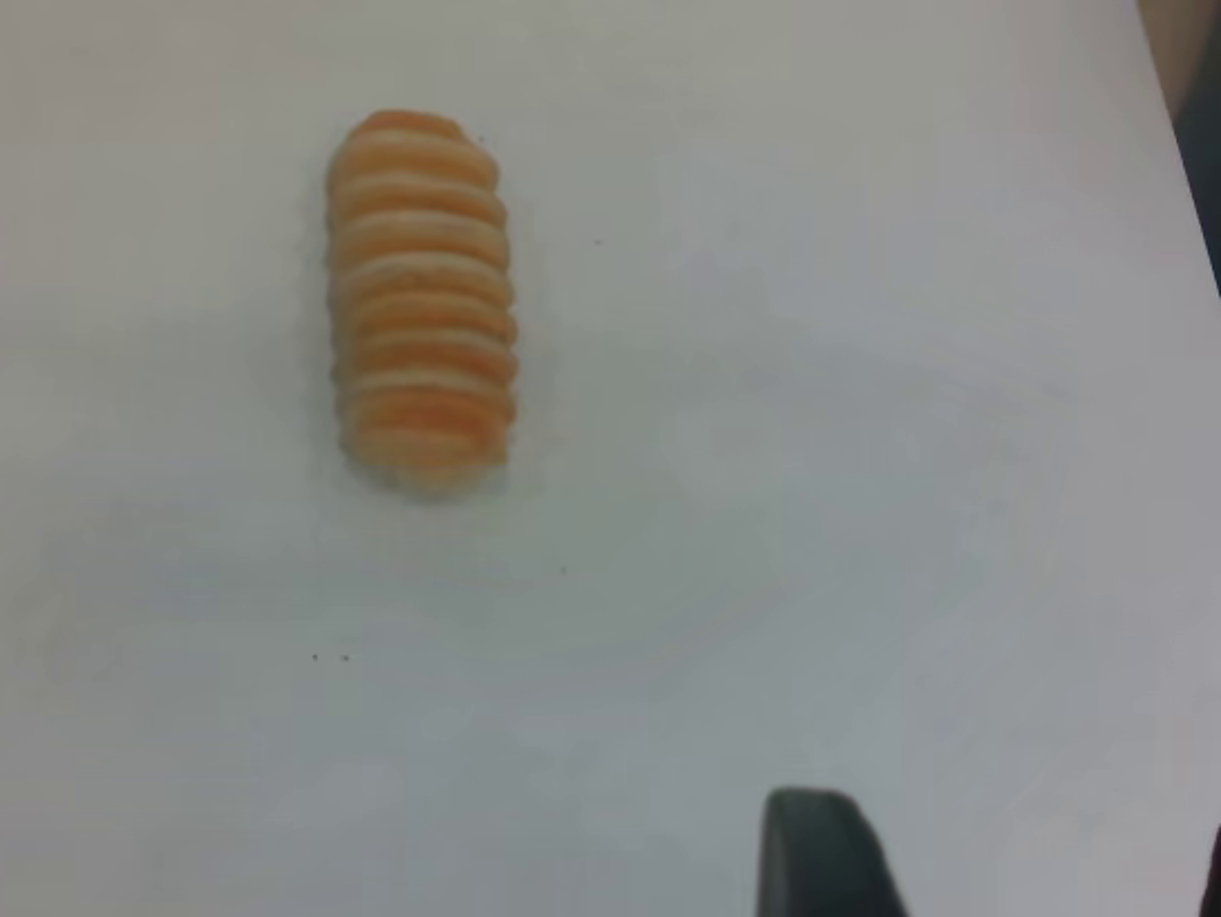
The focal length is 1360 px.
> how big is the long bread near (428, 314) lengthwise
[A] 14 centimetres
[B] 8 centimetres
A
> open gripper how much for the long bread near (428, 314)?
[A] 11 centimetres
[B] 19 centimetres
[C] 6 centimetres
[D] 34 centimetres
C
> How far back from the lens is the white counter near (864, 403)?
[A] 214 centimetres
[B] 50 centimetres
[C] 103 centimetres
B
> What's the distance to the long bread near (428, 314) from the camera position?
[A] 46 centimetres
[B] 22 centimetres
A
> The white counter near (864, 403) and the long bread near (428, 314): distance?
[A] 9 centimetres
[B] 32 centimetres
[C] 62 centimetres
[D] 17 centimetres
D
